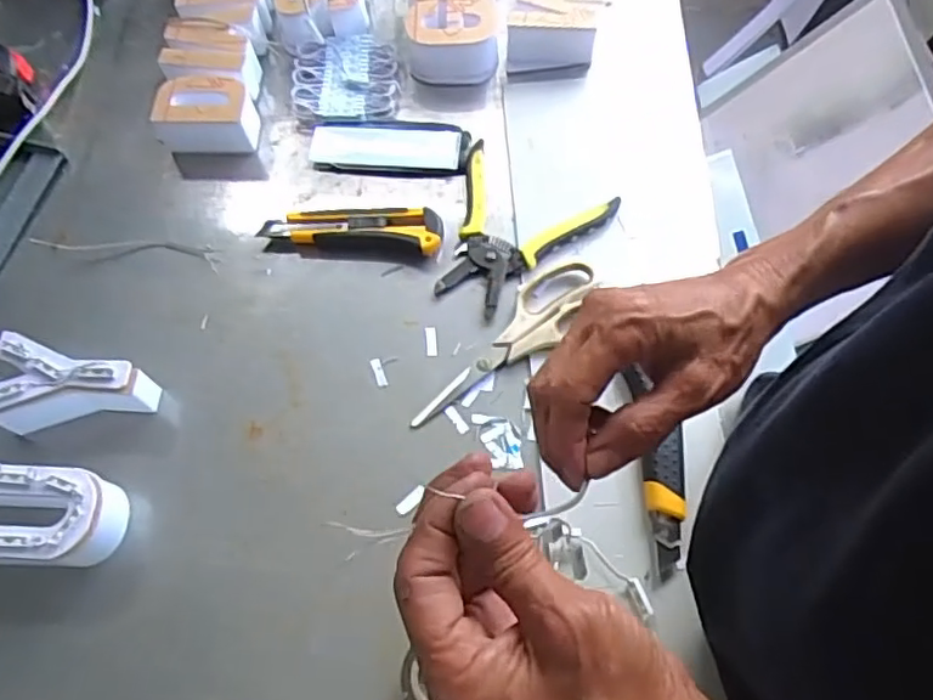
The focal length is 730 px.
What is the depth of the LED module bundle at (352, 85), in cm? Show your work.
Opposite edges: (292, 82), (399, 83)
Real size across the view ~ 10.3 cm
Apparent size = sqrt((399 - 292)**2 + (83 - 82)**2) = 107 px
Distance from the camera = focal length * real size / apparent size = 730 * 10.3 / 107 = 70.3 cm
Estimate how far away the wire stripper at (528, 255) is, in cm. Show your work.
Opposite edges: (434, 295), (620, 197)
Real size across the view ~ 17.9 cm
Apparent size = sqrt((620 - 434)**2 + (295 - 197)**2) = 210 px
Distance from the camera = focal length * real size / apparent size = 730 * 17.9 / 210 = 62.2 cm
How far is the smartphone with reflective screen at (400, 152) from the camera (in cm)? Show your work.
Opposite edges: (310, 144), (467, 152)
Real size across the view ~ 14.5 cm
Apparent size = sqrt((467 - 310)**2 + (152 - 144)**2) = 157 px
Distance from the camera = focal length * real size / apparent size = 730 * 14.5 / 157 = 67.4 cm
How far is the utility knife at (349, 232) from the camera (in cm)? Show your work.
Opposite edges: (257, 233), (443, 233)
Real size across the view ~ 16.1 cm
Apparent size = 443 - 257 = 186 px
Distance from the camera = focal length * real size / apparent size = 730 * 16.1 / 186 = 63.2 cm
